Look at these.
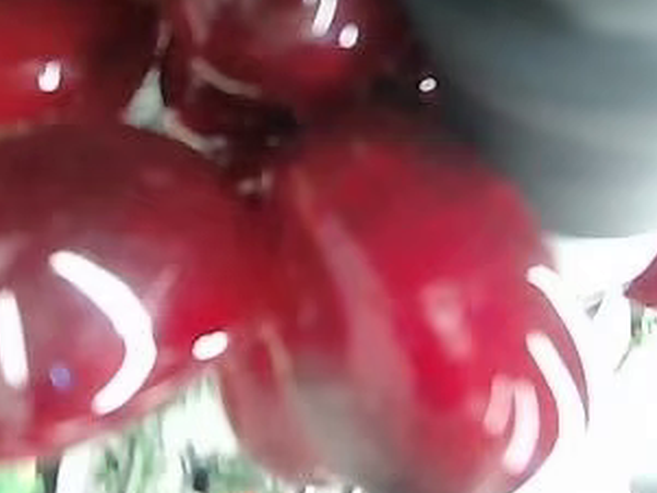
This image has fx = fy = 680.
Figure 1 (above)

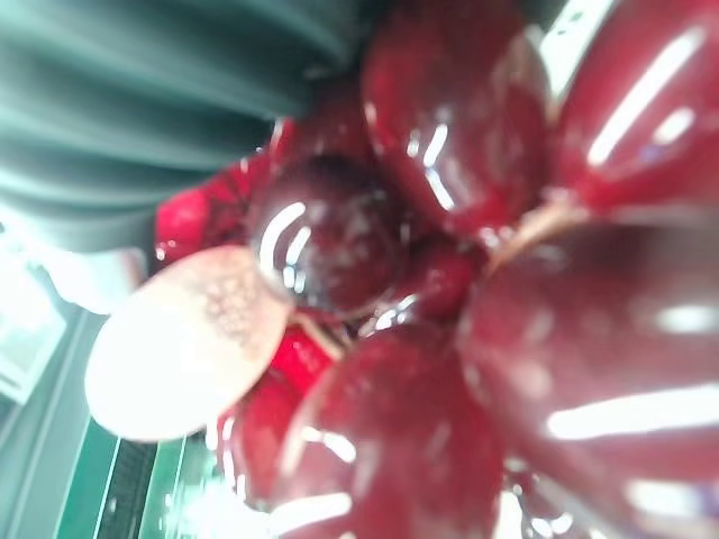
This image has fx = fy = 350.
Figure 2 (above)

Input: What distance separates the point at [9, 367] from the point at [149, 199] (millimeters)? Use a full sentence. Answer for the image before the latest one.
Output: The real-world distance between the point at [9, 367] and the point at [149, 199] is approximately 18 millimeters.
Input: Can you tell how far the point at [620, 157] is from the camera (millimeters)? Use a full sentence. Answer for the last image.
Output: Along the camera's viewing axis, the point at [620, 157] is 42 millimeters out.
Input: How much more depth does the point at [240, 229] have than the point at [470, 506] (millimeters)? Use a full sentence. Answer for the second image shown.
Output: Along the viewing axis, the point at [240, 229] lies beyond the point at [470, 506] by 47 millimeters.
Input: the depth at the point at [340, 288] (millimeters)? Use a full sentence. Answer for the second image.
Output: The distance between the camera and the point at [340, 288] comes out to 62 millimeters.
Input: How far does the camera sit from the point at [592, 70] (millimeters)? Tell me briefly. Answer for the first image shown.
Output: The depth of the point at [592, 70] is 58 millimeters.
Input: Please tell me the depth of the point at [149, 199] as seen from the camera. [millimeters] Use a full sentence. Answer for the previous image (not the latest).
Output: The photo places the point at [149, 199] at a depth of 60 millimeters.
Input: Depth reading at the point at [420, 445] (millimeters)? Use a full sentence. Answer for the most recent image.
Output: Measured from the camera, the point at [420, 445] is 51 millimeters away.
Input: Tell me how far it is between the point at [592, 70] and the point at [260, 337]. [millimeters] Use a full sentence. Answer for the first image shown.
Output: The estimated distance from the point at [260, 337] to the point at [592, 70] is 40 millimeters.
